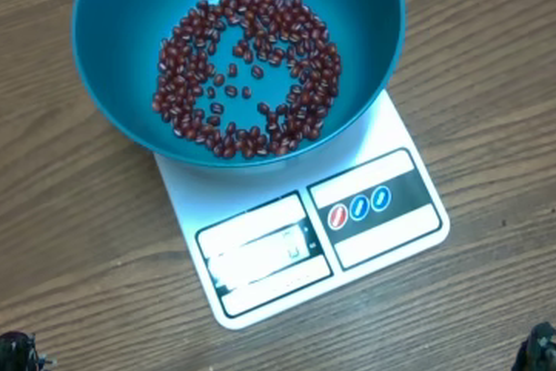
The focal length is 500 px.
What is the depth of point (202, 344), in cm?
30.2
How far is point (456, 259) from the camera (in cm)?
31.1
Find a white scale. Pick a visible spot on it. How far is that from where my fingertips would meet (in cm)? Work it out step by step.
Where the fingertips would meet: at (278, 363), depth ≈ 9.5 cm
White scale: at (298, 225), depth ≈ 30.2 cm
Forward = object depth − fingertip depth = 30.2 − 9.5 = 20.7 cm
Right of the fingertips ≈ 0.9 cm
Down from the fingertips ≈ -1.0 cm
Straight-line distance = √(forward² + right² + down²) = √(20.7² + 0.9² + (-1.0)²) = 20.7 cm
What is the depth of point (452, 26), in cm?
36.0
